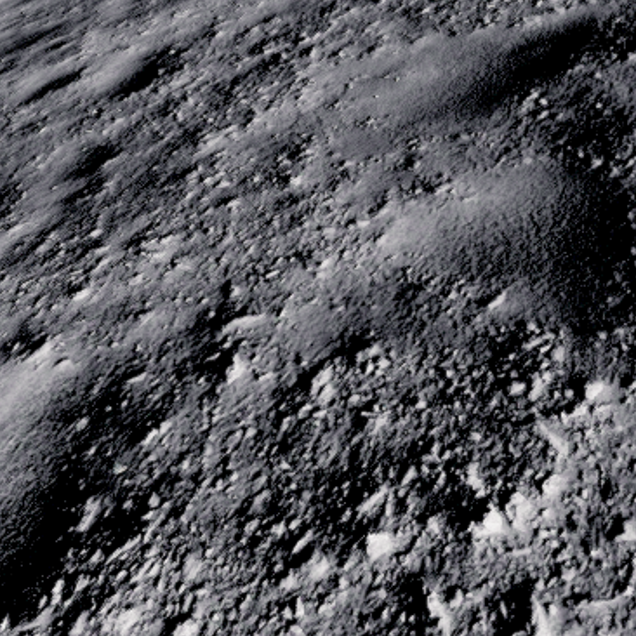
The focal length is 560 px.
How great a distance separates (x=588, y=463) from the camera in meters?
1.53

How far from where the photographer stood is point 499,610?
1.28 m

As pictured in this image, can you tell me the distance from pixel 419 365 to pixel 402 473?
0.43 meters

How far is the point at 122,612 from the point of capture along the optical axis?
1438 mm

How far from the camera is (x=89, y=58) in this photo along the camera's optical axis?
5.60m

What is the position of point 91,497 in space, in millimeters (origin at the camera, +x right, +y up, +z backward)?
(-756, -602, -1750)

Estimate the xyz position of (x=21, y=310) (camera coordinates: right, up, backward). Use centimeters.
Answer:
(-144, 3, -265)

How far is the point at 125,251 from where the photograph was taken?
2.86 m

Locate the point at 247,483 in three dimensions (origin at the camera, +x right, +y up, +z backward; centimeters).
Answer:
(-22, -53, -168)

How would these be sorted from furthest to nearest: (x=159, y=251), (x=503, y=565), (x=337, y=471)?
(x=159, y=251)
(x=337, y=471)
(x=503, y=565)

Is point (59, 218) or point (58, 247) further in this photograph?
point (59, 218)

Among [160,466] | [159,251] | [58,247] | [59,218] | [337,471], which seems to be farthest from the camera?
[59,218]

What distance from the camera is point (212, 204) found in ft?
9.92

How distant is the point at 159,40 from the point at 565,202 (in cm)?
447

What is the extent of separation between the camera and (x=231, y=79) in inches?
170

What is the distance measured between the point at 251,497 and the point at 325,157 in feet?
6.77

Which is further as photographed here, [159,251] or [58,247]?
[58,247]

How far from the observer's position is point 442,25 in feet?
13.6

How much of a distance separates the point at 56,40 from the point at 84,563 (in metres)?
6.45

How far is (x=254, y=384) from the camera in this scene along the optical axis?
1992mm

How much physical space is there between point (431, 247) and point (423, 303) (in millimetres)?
338

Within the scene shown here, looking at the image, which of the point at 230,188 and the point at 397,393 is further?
the point at 230,188

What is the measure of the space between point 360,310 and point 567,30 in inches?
99.8
